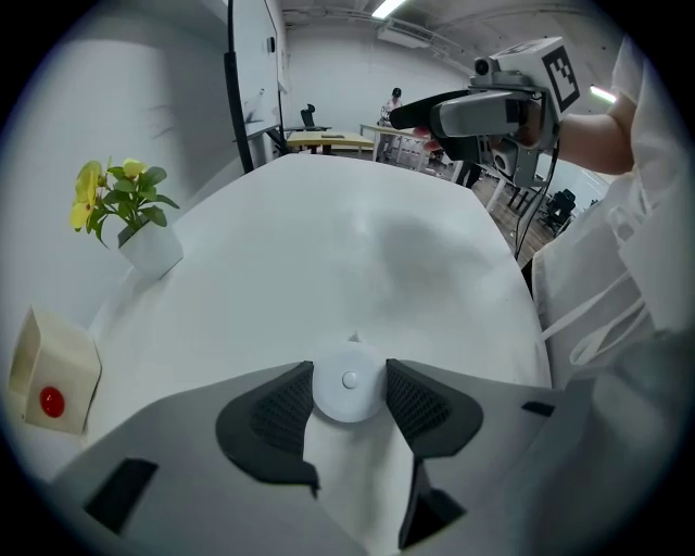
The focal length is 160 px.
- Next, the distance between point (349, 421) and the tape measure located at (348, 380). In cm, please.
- approximately 3.1 cm
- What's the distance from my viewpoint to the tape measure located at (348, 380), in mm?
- approximately 88 mm
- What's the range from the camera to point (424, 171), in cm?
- approximately 283.7 cm
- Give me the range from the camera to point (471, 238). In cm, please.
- approximately 22.5 cm
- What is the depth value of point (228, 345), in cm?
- approximately 11.0 cm
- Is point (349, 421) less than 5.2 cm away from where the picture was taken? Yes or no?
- no
